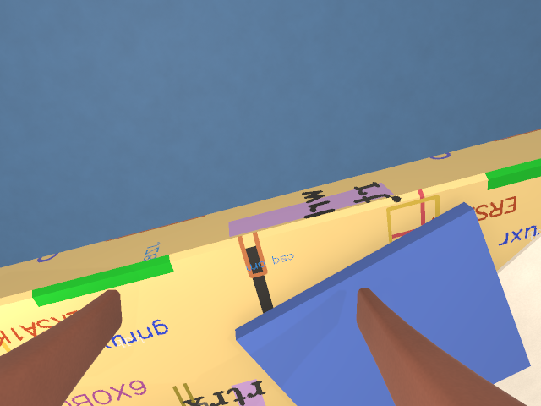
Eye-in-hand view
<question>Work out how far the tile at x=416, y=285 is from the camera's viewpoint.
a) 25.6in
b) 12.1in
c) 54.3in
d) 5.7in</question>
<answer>d</answer>
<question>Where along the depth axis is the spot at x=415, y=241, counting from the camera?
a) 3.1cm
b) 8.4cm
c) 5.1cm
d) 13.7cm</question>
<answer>d</answer>
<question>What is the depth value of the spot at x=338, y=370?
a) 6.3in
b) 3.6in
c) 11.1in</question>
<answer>a</answer>
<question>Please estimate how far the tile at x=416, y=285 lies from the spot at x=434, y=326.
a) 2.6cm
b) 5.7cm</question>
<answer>a</answer>
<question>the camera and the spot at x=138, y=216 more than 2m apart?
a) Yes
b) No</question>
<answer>b</answer>
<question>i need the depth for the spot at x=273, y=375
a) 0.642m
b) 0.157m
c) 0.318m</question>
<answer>b</answer>
